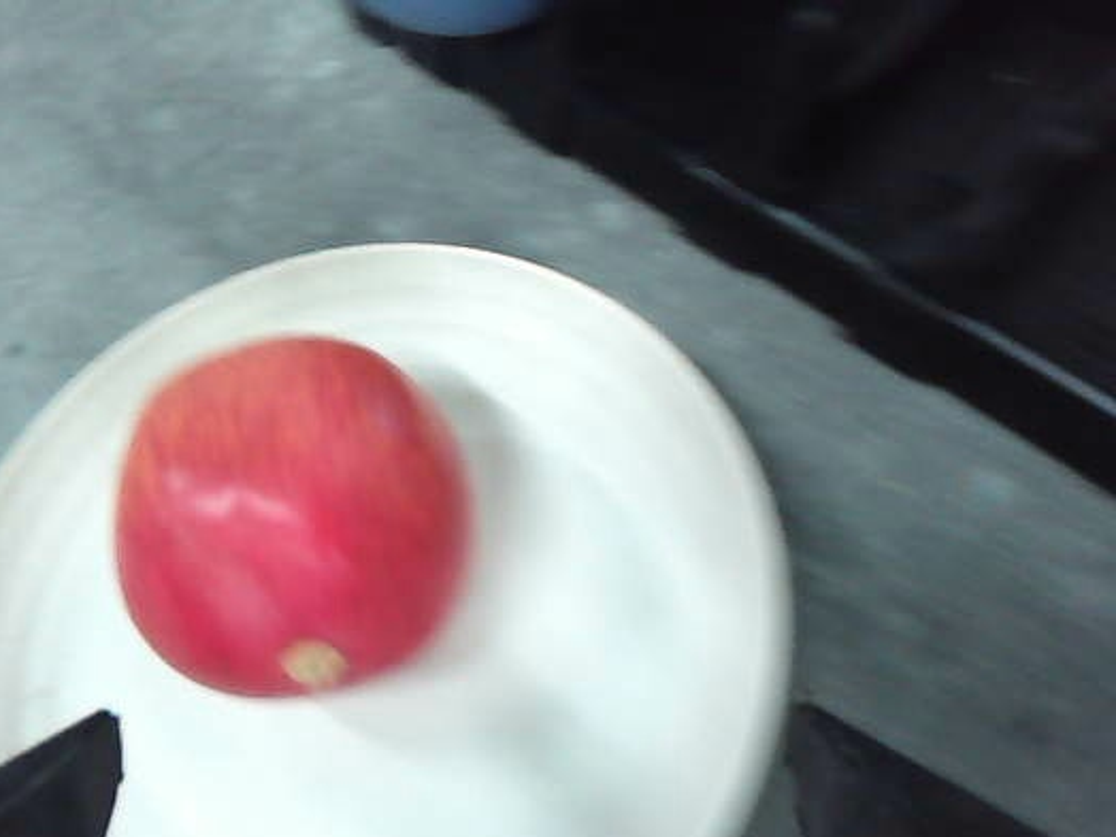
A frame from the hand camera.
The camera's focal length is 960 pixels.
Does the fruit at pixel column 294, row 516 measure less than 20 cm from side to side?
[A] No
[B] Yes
[B] Yes
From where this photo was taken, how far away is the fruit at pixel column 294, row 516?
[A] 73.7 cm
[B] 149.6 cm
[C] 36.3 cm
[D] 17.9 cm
[D] 17.9 cm
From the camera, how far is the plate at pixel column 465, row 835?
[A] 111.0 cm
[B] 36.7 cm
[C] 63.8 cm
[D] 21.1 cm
[D] 21.1 cm
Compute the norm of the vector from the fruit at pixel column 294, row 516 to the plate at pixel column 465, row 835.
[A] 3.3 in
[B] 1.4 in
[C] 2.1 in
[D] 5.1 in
[A] 3.3 in
